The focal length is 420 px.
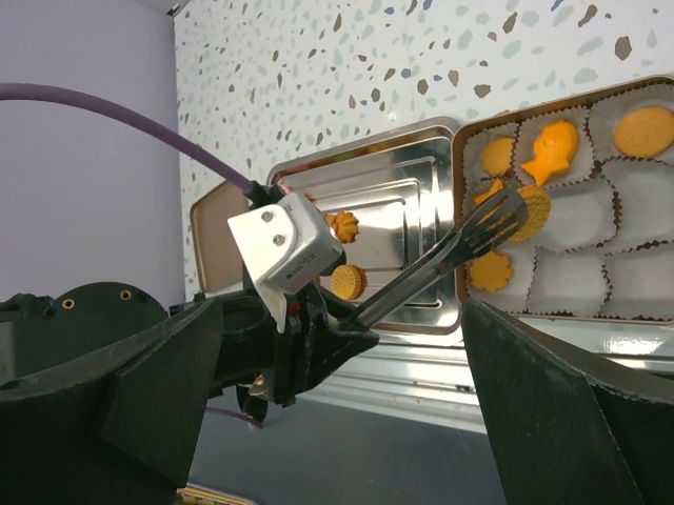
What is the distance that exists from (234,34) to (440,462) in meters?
0.776

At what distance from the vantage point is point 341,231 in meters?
0.560

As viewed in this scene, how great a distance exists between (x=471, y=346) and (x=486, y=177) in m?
0.316

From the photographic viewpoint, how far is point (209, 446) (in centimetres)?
80.8

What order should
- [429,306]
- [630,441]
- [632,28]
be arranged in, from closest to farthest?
[630,441], [632,28], [429,306]

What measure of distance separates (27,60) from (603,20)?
92.1cm

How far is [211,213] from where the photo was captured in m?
0.809

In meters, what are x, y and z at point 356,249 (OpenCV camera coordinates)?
(0.015, -0.012, 0.562)

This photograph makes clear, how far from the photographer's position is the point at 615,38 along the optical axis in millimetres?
360

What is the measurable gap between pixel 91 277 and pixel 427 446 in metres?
0.694

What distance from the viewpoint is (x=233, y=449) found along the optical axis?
0.751m

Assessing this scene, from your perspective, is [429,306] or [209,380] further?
[429,306]

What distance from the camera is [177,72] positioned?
91.0 cm

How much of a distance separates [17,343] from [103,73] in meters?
0.867

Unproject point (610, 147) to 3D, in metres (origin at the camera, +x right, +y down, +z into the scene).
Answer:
(0.226, -0.095, 0.349)

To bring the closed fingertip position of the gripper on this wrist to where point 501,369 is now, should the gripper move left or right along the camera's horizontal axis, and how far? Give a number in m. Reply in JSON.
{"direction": "right", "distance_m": 0.044}

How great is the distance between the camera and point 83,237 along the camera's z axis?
79.7 centimetres

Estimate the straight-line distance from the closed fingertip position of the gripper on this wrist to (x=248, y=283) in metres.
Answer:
0.155

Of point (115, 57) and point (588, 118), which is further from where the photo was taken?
point (115, 57)

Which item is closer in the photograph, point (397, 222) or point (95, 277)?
point (397, 222)

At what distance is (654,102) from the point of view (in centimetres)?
32.8

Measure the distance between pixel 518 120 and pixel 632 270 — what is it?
0.167m

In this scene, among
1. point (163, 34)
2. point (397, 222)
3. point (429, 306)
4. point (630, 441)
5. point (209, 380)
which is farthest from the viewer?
point (163, 34)

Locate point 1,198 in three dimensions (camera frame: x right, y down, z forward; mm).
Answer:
(-594, -105, 706)

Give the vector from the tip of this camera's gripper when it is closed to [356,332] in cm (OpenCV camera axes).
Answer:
(1.0, 3.8, 16.5)

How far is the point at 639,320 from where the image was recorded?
0.319 metres

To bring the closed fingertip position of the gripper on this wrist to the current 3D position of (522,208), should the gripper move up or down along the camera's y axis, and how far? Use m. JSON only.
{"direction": "up", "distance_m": 0.056}
